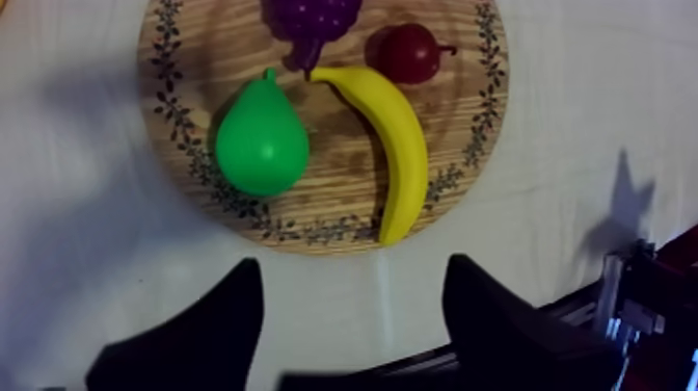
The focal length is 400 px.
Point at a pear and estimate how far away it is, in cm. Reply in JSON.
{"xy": [262, 140], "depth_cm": 27.0}
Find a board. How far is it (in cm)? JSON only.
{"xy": [166, 156], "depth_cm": 29.8}
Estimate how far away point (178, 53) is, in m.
0.285
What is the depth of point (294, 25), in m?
0.275
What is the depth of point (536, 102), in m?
0.394
